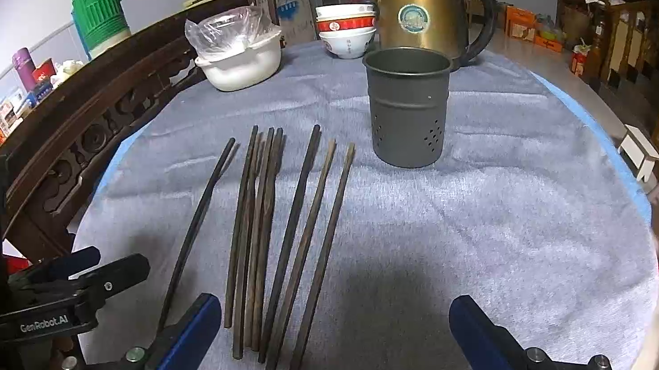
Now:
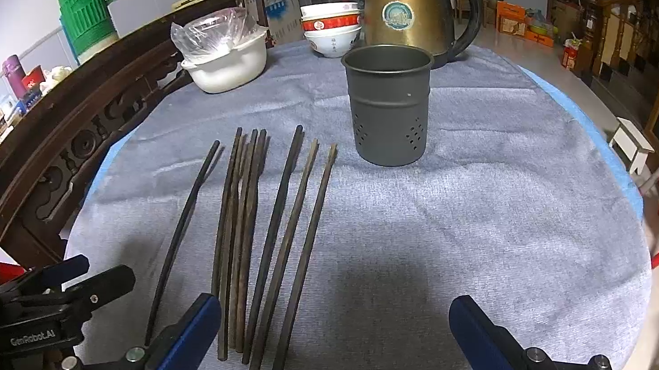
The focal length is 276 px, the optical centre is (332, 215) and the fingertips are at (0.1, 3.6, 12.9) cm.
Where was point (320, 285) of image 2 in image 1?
[338, 284]
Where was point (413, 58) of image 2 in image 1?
[433, 61]
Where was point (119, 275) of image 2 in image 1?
[134, 264]
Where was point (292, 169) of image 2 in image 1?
[310, 168]
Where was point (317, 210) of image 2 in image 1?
[335, 209]
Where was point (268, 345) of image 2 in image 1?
[285, 344]
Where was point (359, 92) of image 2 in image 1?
[379, 93]
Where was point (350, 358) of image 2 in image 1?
[367, 359]
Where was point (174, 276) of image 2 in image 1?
[187, 273]
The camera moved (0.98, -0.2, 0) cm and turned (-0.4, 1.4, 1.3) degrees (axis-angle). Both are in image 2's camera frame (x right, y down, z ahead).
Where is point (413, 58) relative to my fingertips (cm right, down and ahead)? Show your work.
In image 1: (433, 61)
Lens distortion: too large to triangulate
Estimated depth ≈ 22.0 cm
Right of the camera ≈ 7.6 cm
Down from the camera ≈ -14.6 cm
From the fingertips = (right, down, depth) − fingertips = (7.6, -14.6, 22.0) − (0.1, 3.6, 12.9) = (7.5, -18.2, 9.1) cm
Would closing now pinch that exact spot? no
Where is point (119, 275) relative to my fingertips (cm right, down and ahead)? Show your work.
In image 1: (134, 264)
Lens distortion: too large to triangulate
Estimated depth ≈ 13.3 cm
Right of the camera ≈ -13.4 cm
Down from the camera ≈ 3.9 cm
From the fingertips = (right, down, depth) − fingertips = (-13.4, 3.9, 13.3) − (0.1, 3.6, 12.9) = (-13.5, 0.3, 0.4) cm
Would closing now pinch that exact spot? no
